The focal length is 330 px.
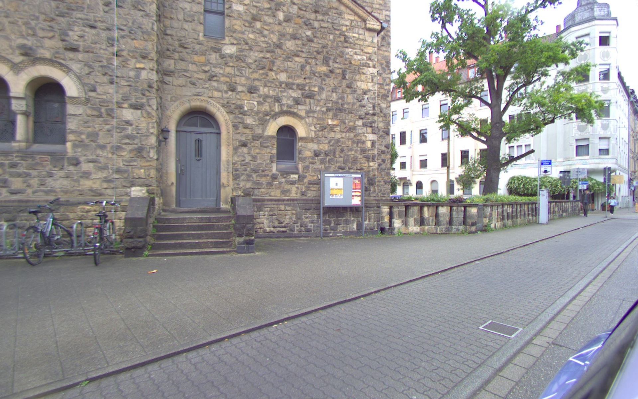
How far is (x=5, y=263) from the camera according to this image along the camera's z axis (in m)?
6.19

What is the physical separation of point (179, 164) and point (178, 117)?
1.28 m

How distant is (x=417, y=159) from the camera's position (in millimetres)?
48614

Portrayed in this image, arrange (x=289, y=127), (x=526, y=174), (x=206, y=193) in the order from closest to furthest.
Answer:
1. (x=206, y=193)
2. (x=289, y=127)
3. (x=526, y=174)

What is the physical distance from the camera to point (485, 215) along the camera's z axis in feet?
42.6

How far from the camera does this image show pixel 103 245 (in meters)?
6.60

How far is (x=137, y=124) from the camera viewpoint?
7.93 metres

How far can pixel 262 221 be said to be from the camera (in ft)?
32.0

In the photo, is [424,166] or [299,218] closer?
[299,218]

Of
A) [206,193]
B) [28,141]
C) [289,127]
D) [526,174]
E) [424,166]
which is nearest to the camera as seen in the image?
[28,141]

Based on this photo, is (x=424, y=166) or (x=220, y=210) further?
(x=424, y=166)

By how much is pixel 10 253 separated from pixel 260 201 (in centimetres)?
567

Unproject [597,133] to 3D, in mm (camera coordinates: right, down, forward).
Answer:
(28222, -5934, 32894)

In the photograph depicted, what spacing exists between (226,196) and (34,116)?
4.76 meters

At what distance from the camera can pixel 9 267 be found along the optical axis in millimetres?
5794

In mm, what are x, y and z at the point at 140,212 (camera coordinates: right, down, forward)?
(-3666, 351, 6924)

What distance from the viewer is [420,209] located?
37.8 feet

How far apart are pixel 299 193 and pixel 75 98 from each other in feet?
19.8

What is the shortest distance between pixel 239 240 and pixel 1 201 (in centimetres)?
511

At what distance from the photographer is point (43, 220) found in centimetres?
730

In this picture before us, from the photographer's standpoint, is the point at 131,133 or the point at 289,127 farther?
the point at 289,127

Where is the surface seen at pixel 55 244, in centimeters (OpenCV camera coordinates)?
(-565, 102, 719)

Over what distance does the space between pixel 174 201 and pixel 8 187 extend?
3.45 metres
